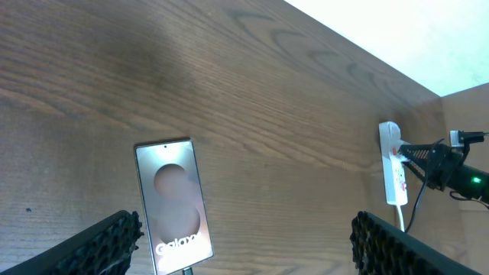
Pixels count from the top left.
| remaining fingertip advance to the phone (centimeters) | 18.1 |
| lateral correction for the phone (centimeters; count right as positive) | -9.5 |
